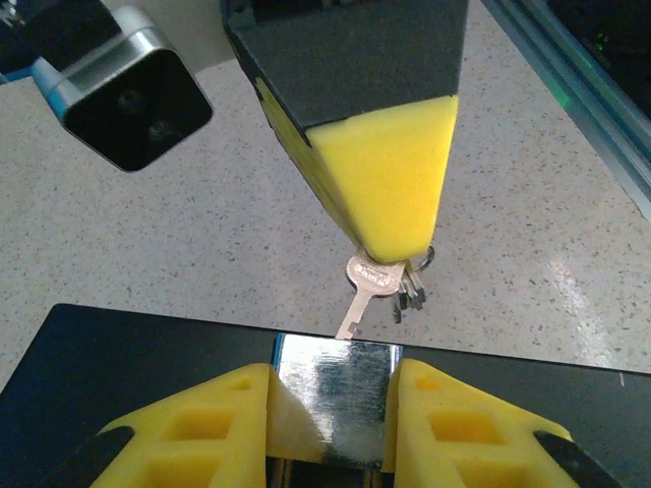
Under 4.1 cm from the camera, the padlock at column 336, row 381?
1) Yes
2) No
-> 2)
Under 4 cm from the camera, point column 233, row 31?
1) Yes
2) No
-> 2)
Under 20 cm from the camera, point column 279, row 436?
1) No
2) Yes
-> 2)
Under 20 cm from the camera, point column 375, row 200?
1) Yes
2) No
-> 1)
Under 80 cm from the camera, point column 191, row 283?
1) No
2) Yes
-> 2)
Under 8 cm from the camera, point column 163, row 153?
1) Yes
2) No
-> 2)
